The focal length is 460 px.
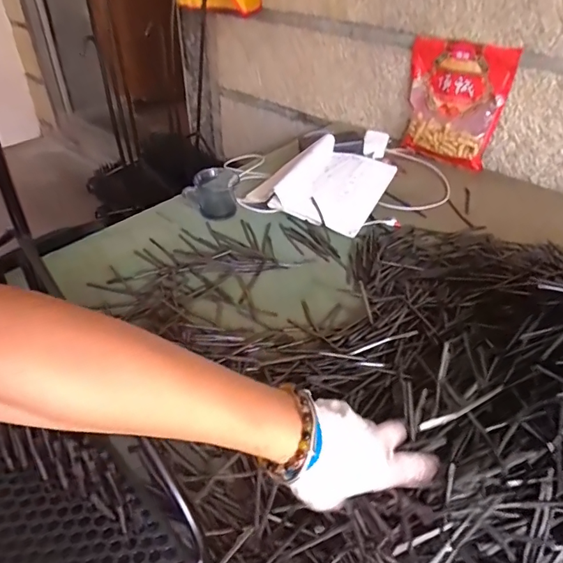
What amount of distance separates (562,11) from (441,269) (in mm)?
522

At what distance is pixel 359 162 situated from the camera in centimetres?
86.3

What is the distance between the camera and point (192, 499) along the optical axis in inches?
16.13

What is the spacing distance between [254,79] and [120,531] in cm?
130.9

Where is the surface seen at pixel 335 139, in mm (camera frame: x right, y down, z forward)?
(110, -289, 933)

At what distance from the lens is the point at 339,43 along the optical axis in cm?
107.4

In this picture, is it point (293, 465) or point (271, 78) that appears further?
point (271, 78)

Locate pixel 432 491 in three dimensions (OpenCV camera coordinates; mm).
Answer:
(123, 171, 374)

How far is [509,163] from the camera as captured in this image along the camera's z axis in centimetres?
95.2

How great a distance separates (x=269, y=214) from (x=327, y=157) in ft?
0.595

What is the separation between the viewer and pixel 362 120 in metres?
1.160

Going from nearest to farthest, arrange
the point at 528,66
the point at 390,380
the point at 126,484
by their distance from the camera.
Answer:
the point at 126,484 < the point at 390,380 < the point at 528,66

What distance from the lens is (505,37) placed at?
85.6 centimetres

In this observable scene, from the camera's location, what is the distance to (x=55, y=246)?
71.1 cm

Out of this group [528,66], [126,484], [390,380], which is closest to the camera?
[126,484]

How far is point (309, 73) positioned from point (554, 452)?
3.519 ft

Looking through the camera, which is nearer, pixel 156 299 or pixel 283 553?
pixel 283 553

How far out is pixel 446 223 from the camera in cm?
82.6

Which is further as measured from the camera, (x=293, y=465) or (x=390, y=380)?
(x=390, y=380)

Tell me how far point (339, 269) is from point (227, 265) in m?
0.172

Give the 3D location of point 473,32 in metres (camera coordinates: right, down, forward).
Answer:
(0.372, -0.482, 0.887)

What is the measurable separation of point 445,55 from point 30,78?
2.073 metres

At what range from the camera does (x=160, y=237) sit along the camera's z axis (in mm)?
760
